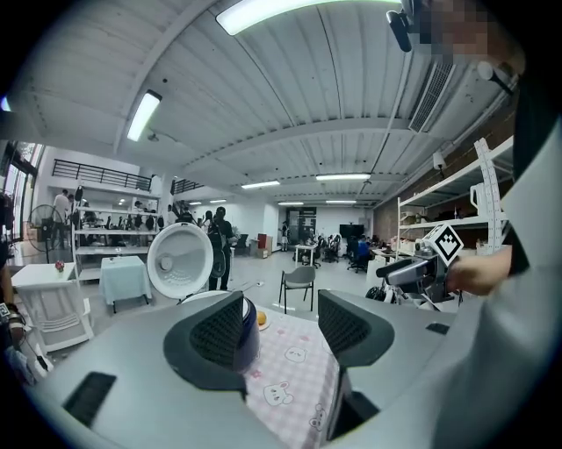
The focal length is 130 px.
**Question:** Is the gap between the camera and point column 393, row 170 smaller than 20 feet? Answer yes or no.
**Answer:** Yes

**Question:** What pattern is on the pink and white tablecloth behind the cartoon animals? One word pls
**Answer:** Checkered

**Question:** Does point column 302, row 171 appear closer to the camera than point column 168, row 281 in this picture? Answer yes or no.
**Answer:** No

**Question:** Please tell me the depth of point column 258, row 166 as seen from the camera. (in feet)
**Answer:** 10.8 feet

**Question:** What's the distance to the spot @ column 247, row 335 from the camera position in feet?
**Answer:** 1.0 feet

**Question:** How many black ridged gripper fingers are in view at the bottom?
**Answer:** There are two black ridged gripper fingers.

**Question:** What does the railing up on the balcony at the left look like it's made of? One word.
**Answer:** Metal

